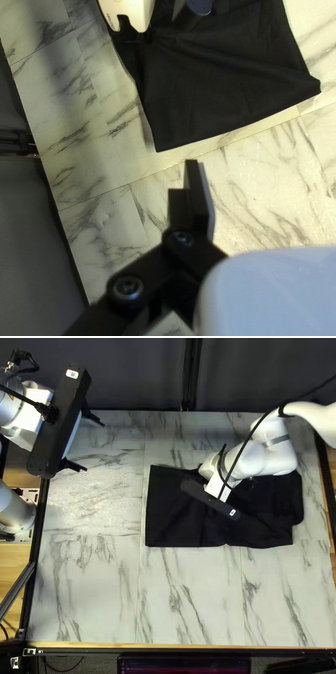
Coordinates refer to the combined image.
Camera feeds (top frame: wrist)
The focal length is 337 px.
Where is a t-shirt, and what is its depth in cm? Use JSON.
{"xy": [229, 87], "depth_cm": 53.6}
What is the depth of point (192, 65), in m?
0.56
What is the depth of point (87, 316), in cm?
8.7
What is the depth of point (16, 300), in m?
0.51
